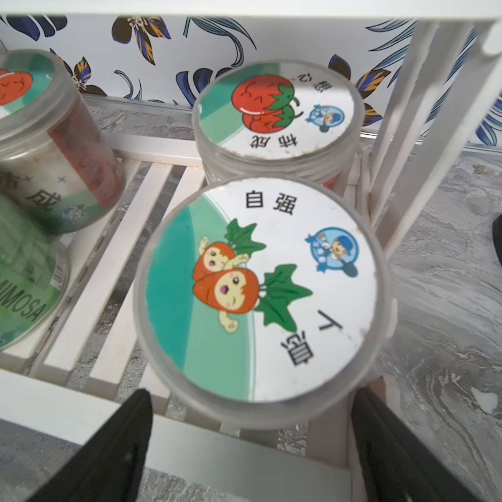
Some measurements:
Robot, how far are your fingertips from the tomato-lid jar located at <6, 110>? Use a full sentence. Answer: Measured at the fingertips, my distance to the tomato-lid jar located at <6, 110> is 0.186m.
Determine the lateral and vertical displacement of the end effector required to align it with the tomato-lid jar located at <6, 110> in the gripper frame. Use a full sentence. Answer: Aligning the claw with the tomato-lid jar located at <6, 110> in the gripper's own frame takes 0.134m to the left and 0.081m up.
